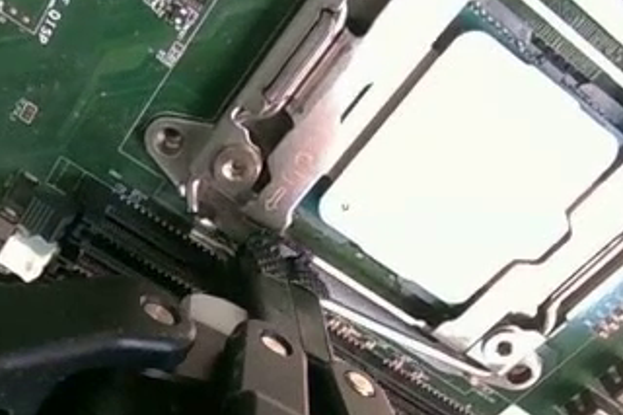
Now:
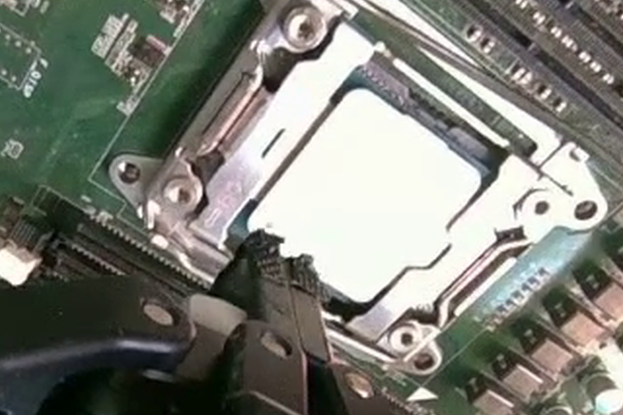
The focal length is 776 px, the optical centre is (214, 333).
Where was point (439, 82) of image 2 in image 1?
[573, 23]
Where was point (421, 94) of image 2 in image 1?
[547, 39]
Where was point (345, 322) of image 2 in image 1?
[431, 328]
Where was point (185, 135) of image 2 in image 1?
[244, 92]
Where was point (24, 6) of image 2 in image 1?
out of view
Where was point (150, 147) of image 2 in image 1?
[198, 108]
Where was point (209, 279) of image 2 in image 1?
hidden
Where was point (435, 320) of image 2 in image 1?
[540, 325]
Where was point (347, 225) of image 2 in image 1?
[444, 207]
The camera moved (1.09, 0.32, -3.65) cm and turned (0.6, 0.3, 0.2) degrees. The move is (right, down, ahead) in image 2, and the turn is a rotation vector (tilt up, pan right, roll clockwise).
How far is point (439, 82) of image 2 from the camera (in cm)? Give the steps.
Same point in image 1: (573, 23)
Lens distortion: small
Without the rotation = (573, 23) rotated by (-0.6, -0.3, -0.2) degrees = (566, 32)
Shift in x = 566 − 439 = 127 px
Pixels from centre = 566 − 214 = 352 px
Depth = (focal length × move right − pixels from centre × move ahead) / shift = (776 × 1.09 − 352 × (-3.65)) / 127 = (845.84 − (-1284.8)) / 127 = 2130.64 / 127 = 16.8 cm
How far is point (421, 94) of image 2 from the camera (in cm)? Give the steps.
Same point in image 1: (547, 39)
Lens distortion: small
Without the rotation = (547, 39) rotated by (-0.6, -0.3, -0.2) degrees = (540, 48)
Shift in x = 540 − 421 = 119 px
Pixels from centre = 540 − 214 = 326 px
Depth = (focal length × move right − pixels from centre × move ahead) / shift = (776 × 1.09 − 326 × (-3.65)) / 119 = (845.84 − (-1189.9)) / 119 = 2035.74 / 119 = 17.1 cm
